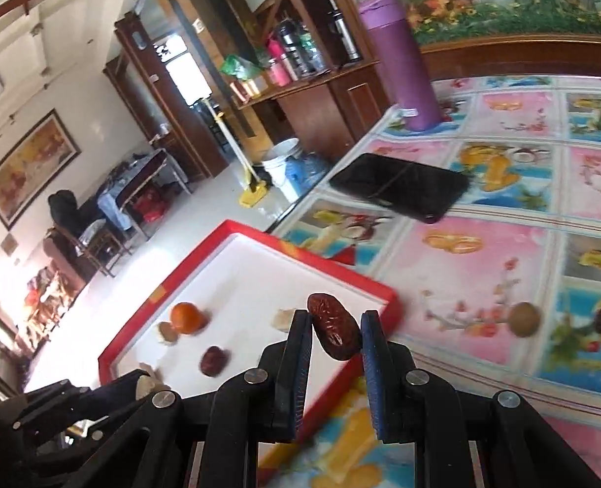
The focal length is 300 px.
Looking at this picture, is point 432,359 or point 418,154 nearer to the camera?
point 432,359

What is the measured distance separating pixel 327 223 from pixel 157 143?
14.825 feet

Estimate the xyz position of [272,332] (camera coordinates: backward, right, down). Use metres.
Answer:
(-0.254, -0.025, 0.076)

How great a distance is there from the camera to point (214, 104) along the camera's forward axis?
2203mm

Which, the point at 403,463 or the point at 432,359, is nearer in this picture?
the point at 403,463

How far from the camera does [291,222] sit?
1.219 ft

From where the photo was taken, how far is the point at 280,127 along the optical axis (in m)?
2.113

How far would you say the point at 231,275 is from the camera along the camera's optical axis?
34.0cm

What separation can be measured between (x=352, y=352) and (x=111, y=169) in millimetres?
5262

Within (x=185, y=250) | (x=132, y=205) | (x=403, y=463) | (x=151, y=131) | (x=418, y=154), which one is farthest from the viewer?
(x=151, y=131)

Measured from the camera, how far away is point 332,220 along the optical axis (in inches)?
13.74

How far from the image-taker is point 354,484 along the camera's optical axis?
13.8 cm

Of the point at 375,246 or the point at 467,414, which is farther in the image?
the point at 375,246

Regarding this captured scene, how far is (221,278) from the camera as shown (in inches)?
13.61

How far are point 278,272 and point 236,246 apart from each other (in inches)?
3.77

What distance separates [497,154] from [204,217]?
2.787 metres

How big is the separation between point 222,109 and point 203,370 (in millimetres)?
2339

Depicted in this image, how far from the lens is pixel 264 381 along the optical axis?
0.079 meters

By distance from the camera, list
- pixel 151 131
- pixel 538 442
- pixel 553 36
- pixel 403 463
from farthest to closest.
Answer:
pixel 151 131
pixel 553 36
pixel 403 463
pixel 538 442

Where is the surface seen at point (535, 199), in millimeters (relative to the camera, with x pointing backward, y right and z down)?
(-217, 216, -42)

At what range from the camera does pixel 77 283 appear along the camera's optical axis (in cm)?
332.3

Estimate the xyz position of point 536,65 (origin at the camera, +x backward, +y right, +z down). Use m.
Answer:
(-0.705, 0.839, -0.664)

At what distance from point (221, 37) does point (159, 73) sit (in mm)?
1870
